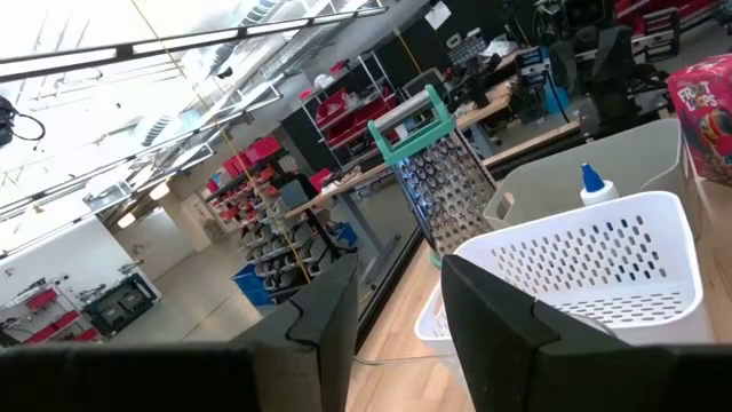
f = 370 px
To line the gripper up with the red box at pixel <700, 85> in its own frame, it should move 30.5 cm right and 4.7 cm up.
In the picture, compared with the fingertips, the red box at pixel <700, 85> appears higher.
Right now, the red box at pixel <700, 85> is 41.3 cm from the gripper tips.
